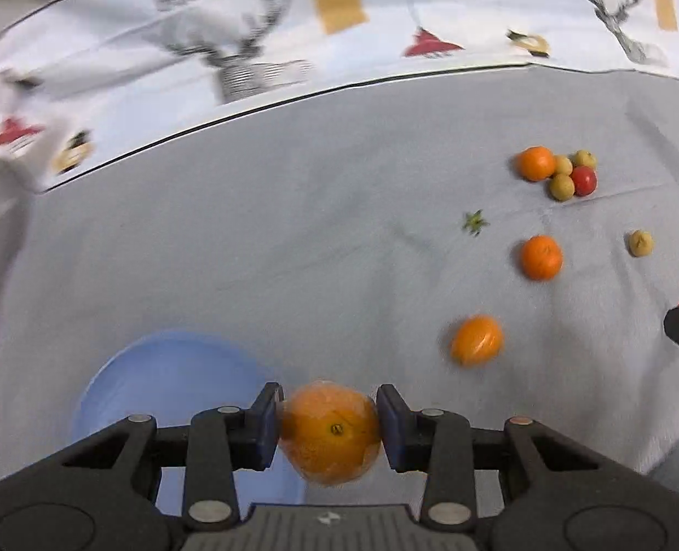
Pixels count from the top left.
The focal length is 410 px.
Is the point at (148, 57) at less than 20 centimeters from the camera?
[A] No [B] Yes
A

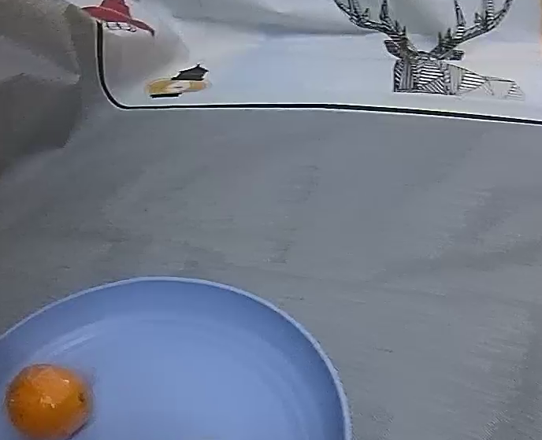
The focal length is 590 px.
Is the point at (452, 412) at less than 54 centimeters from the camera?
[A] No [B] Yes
B

